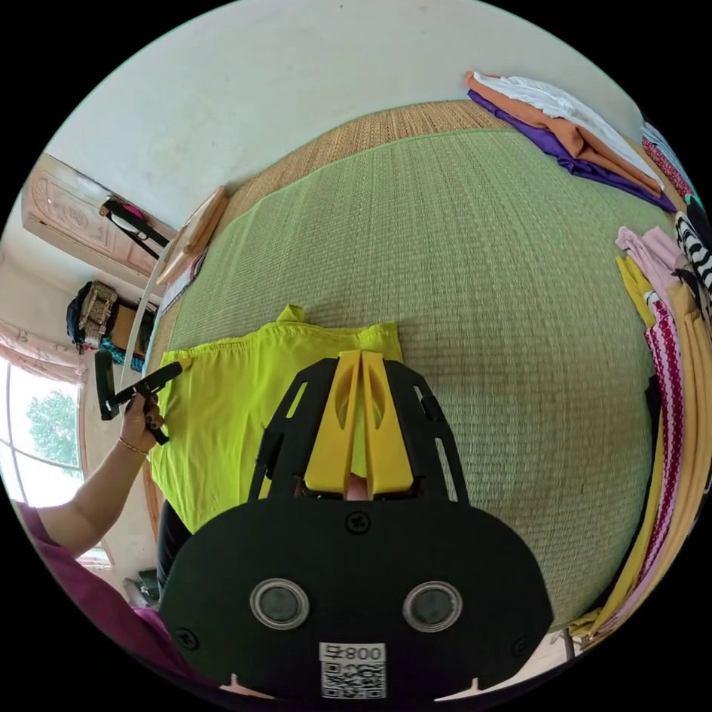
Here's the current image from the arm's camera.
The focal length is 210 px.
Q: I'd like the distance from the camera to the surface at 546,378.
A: About 0.151 m.
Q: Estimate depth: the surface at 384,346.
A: About 0.215 m.
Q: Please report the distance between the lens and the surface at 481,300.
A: About 0.200 m.
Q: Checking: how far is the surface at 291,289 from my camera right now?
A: About 0.338 m.
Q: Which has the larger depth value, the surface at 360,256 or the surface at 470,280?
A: The surface at 360,256.
